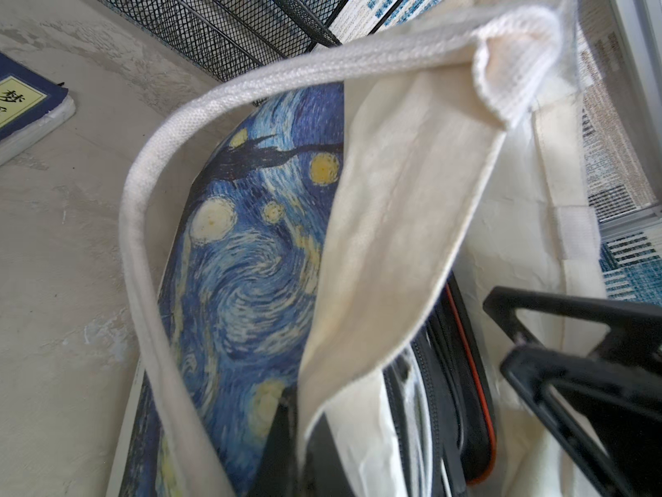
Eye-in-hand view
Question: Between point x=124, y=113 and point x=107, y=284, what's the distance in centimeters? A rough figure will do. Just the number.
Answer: 18

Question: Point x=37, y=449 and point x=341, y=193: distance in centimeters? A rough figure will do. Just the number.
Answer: 25

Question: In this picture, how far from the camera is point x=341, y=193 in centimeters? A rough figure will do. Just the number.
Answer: 10

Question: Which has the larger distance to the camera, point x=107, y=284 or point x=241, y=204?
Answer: point x=107, y=284

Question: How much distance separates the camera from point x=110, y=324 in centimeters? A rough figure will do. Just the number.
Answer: 21

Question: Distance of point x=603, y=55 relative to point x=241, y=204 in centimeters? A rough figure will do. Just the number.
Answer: 55

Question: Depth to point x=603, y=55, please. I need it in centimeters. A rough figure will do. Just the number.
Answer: 42

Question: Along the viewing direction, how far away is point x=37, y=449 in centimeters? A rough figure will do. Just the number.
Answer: 17

